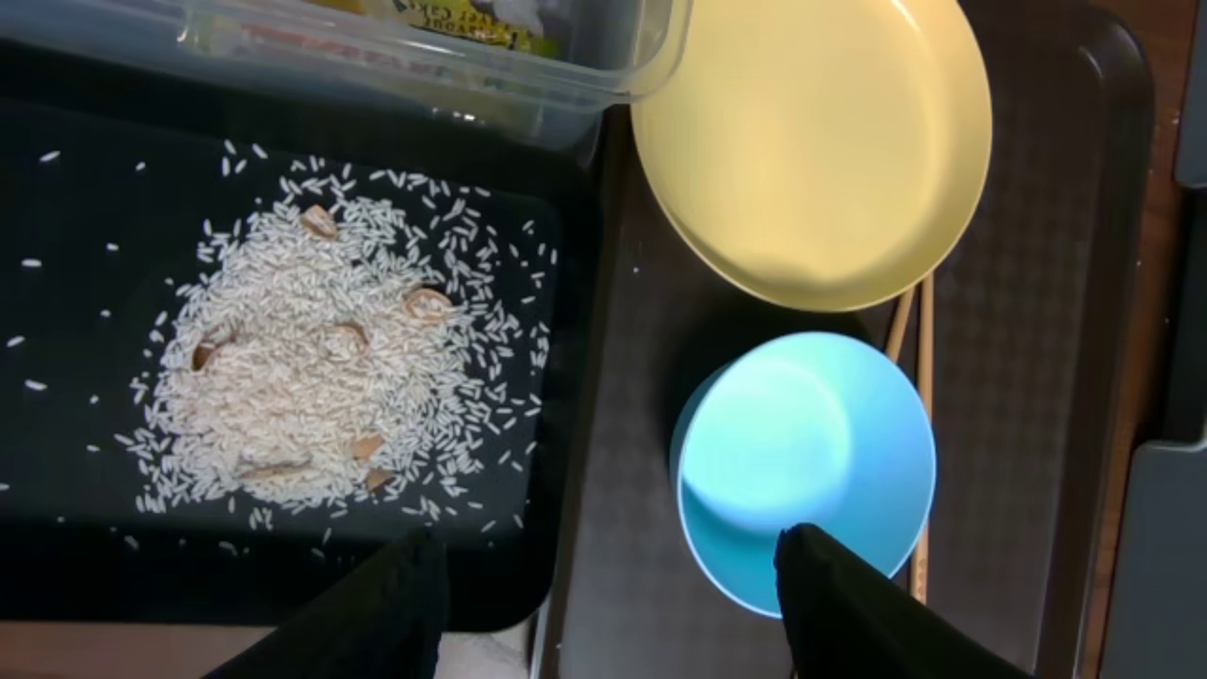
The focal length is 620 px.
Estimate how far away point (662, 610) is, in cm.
28.9
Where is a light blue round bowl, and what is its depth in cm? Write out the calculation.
Pixel: (802, 446)
Opposite edges: (679, 512), (928, 424)
Apparent size = sqrt((928 - 679)^2 + (512 - 424)^2) = 264 px
Physical size: about 11.6 cm
Depth = focal length * physical size / apparent size = 620 * 11.6 / 264 = 27.2 cm
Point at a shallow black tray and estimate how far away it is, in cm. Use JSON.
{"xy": [123, 115], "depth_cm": 23.0}
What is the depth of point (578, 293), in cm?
26.0
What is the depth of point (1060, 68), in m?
0.334
